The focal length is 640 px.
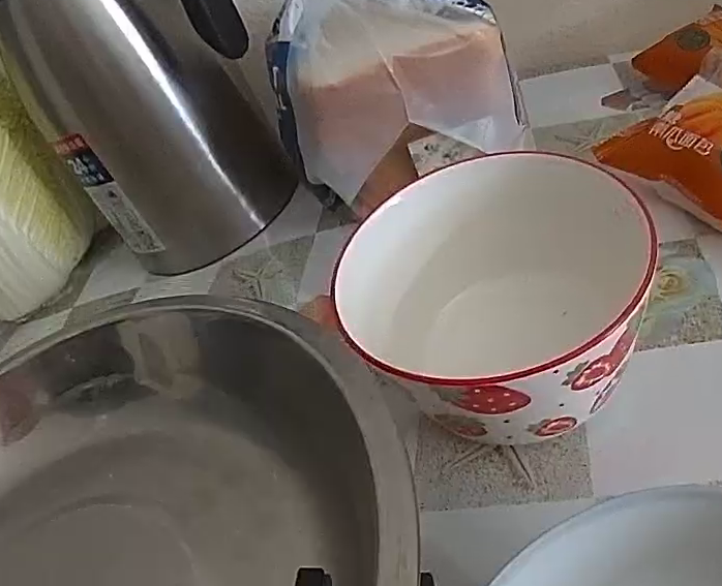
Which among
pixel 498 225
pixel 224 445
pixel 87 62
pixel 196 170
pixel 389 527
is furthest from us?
pixel 196 170

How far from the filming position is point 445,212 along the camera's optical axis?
25.8 cm

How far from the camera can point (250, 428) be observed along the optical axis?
176 millimetres

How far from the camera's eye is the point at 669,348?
0.228m

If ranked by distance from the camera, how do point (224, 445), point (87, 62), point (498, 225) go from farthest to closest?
1. point (87, 62)
2. point (498, 225)
3. point (224, 445)

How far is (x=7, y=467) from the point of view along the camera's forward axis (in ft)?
0.682

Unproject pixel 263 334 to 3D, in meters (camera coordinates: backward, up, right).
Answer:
(-0.171, -0.011, -0.026)

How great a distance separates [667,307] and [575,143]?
0.139 meters

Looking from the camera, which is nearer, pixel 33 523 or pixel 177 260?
pixel 33 523

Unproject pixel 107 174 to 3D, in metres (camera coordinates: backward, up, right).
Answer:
(-0.349, 0.075, -0.147)

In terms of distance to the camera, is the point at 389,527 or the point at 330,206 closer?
the point at 389,527

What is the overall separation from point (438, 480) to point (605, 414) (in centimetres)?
6.7

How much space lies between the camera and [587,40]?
0.413m

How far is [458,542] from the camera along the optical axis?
204 mm

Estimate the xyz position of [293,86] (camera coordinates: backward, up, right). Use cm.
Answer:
(-29.6, 10.1, -3.2)

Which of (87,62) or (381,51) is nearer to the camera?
(381,51)

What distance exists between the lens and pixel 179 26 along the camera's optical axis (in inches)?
12.96

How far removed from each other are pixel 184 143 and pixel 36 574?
25.2 cm

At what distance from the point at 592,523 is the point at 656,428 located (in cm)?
8.4

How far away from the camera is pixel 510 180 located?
249 mm

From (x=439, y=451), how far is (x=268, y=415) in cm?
8.8

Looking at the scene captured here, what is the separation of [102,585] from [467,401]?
123 mm

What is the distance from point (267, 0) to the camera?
0.405m
